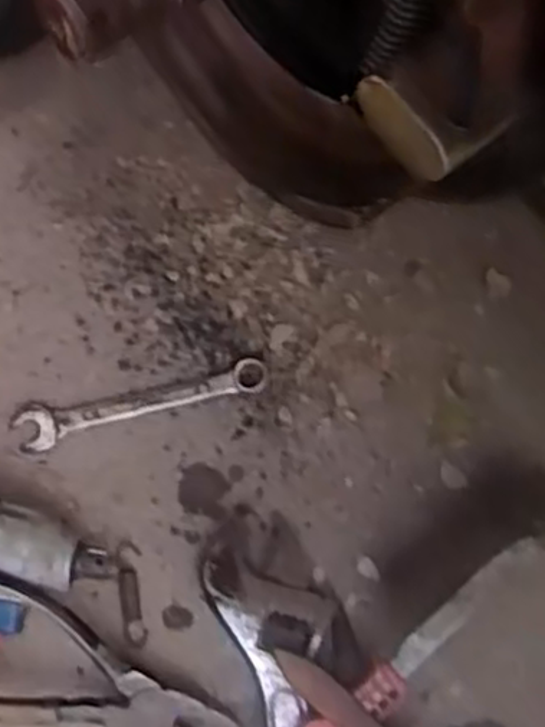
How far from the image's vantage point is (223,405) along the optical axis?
581mm

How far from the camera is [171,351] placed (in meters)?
0.586

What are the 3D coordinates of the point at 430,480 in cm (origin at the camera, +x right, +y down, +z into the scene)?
(8.9, 6.6, 57.7)

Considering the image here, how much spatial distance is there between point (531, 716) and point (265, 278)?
0.285 meters

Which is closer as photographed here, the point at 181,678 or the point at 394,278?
the point at 181,678

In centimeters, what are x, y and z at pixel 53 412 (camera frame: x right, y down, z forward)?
(-12.5, 2.8, 57.1)

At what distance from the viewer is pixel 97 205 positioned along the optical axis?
0.603m

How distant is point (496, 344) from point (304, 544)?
16.2 cm

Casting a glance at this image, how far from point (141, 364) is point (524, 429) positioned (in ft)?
0.726

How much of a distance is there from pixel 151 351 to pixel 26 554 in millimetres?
142

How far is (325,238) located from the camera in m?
0.608

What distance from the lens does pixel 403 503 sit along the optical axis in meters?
0.573

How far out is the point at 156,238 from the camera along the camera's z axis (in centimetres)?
60.2

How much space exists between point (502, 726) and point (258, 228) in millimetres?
312

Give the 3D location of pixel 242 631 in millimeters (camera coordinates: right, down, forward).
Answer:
(-16, 142, 534)

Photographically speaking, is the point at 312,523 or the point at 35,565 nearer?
the point at 35,565

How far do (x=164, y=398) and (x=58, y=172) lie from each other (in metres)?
0.155

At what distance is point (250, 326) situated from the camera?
0.591 m

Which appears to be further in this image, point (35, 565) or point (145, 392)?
point (145, 392)

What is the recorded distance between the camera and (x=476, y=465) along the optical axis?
0.577 meters

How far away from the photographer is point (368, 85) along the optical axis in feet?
0.722
